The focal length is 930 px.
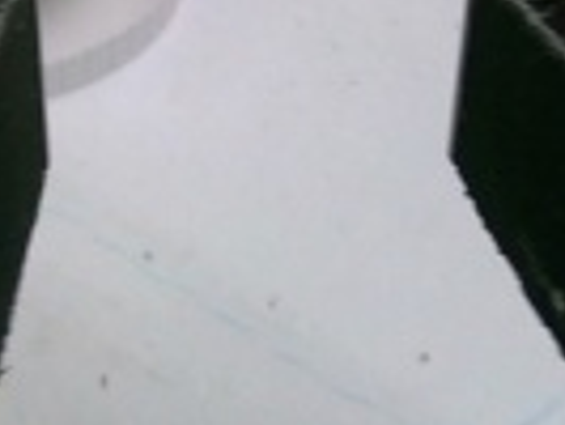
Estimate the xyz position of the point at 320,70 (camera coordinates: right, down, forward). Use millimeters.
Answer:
(13, -51, 330)

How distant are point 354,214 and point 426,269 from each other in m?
0.03

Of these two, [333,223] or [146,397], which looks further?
[333,223]

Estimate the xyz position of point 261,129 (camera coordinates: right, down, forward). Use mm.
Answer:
(-8, -28, 306)

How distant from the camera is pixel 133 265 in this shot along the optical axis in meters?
0.26

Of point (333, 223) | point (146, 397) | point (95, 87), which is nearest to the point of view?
point (146, 397)

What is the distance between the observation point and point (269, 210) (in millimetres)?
283

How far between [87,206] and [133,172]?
0.064 feet

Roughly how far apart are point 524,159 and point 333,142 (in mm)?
204

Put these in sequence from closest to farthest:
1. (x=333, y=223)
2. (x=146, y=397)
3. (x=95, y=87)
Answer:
(x=146, y=397) → (x=333, y=223) → (x=95, y=87)

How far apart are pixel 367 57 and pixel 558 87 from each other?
9.78 inches

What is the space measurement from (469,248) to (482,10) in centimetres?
17.4

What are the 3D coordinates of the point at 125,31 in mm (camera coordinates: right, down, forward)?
(-55, -63, 314)

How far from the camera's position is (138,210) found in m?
0.28

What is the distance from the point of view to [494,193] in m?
0.11

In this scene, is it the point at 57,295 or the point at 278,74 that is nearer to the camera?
the point at 57,295

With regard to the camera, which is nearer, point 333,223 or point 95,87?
point 333,223

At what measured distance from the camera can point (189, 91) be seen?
1.033 feet

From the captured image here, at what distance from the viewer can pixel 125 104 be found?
1.008 ft

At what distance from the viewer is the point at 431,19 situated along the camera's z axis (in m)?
0.36

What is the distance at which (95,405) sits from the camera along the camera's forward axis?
0.23 m

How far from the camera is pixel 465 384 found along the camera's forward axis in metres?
0.25

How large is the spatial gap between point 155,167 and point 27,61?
0.18 m
